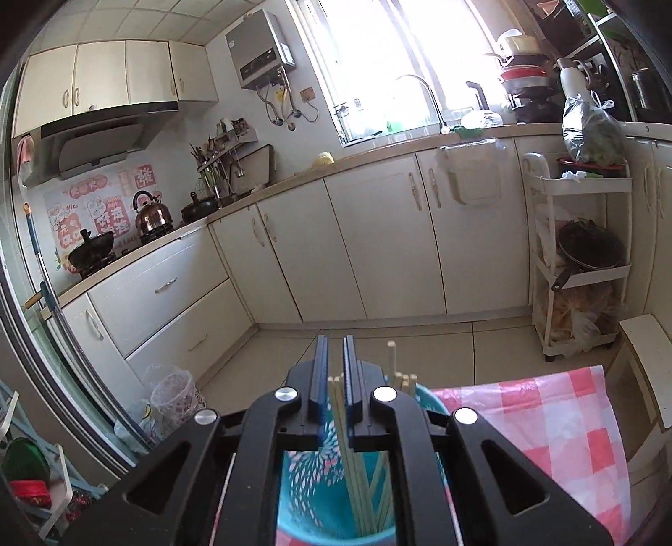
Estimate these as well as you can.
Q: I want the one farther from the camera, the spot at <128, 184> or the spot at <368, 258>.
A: spot at <128, 184>
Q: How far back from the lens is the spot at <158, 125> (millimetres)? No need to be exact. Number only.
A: 1114
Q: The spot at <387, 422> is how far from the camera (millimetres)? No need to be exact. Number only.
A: 72
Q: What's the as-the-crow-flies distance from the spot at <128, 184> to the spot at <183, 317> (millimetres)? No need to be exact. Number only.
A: 1069
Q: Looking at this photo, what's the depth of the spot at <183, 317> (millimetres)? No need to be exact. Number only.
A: 1114
